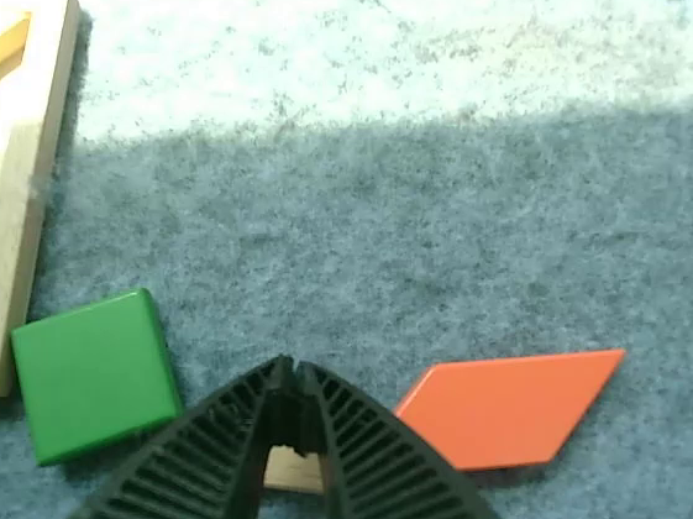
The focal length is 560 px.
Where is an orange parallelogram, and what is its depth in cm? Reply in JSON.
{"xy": [509, 404], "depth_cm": 13.4}
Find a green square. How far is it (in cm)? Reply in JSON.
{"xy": [96, 372], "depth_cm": 13.7}
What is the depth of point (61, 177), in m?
0.160
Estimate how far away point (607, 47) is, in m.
0.169
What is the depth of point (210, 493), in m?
0.087
